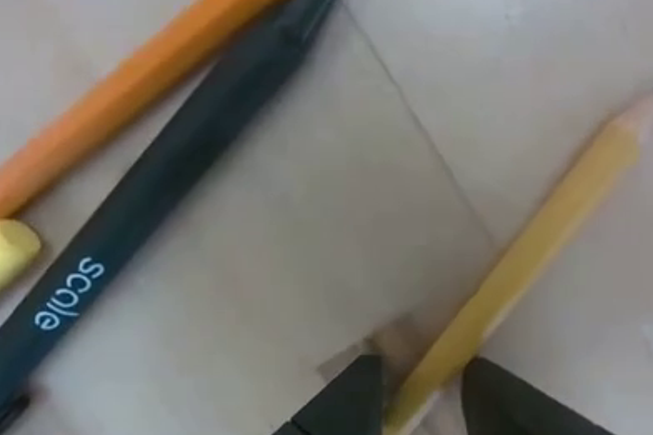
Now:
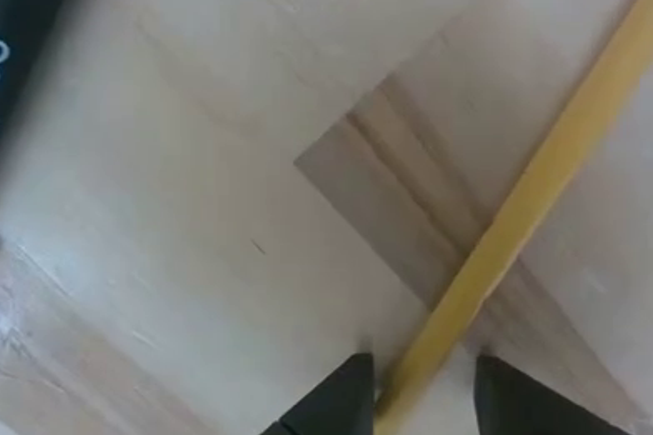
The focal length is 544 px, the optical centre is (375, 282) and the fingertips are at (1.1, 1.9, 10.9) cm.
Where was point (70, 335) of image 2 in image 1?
out of view
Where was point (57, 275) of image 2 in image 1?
[91, 428]
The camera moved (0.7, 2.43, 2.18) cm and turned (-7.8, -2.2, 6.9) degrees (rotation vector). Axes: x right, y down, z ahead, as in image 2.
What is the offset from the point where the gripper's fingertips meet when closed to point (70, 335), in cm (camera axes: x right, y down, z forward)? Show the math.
In image 1: out of view, so can't triangulate
Depth by eye ≈ 11.1 cm
Right of the camera = (x - centre x) × depth / focal length = (70 - 375) × 11.1 / 544 = -6.2 cm
Down from the camera = (y - centre y) × depth / focal length = (335 - 282) × 11.1 / 544 = 1.1 cm
Offset = (right, down, depth) - fingertips = (-6.2, 1.1, 11.1) - (1.1, 1.9, 10.9) = (-7.3, -0.8, 0.2) cm
Between the fingers? no
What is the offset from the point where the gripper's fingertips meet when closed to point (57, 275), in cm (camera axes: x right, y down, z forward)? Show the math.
In image 1: (91, 428)
Lens distortion: small
Corrected for the turn = (91, 428) rotated by (7.8, 2.2, -6.9) degrees = (139, 379)
Shift in y = 379 - 275 = 104 px
Pixels from centre = 379 - 282 = 97 px
Depth = (focal length × move down - pixels from centre × move ahead) / shift = (544 × 2.43 - 97 × 2.18) / 104 = (1321.92 - 211.46) / 104 = 1110.46 / 104 = 10.7 cm
Right of the camera = (x - centre x) × depth / focal length = (57 - 375) × 10.7 / 544 = -6.3 cm
Down from the camera = (y - centre y) × depth / focal length = (275 - 282) × 10.7 / 544 = -0.1 cm
Offset = (right, down, depth) - fingertips = (-6.3, -0.1, 10.7) - (1.1, 1.9, 10.9) = (-7.4, -2.0, -0.2) cm
Between the fingers? no
